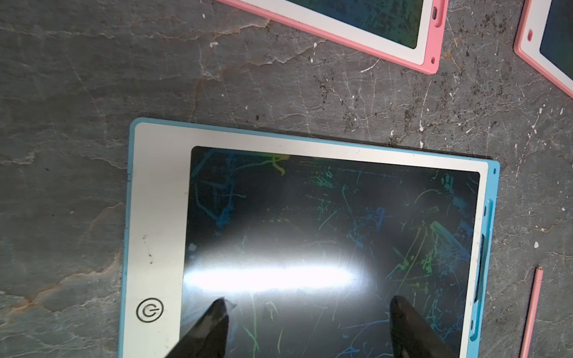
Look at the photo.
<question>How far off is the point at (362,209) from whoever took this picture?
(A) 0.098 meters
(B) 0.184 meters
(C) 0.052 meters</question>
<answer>B</answer>
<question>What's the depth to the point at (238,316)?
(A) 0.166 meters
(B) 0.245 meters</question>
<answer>A</answer>
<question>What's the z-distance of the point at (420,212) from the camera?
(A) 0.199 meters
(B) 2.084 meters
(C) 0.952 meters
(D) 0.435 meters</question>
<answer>A</answer>
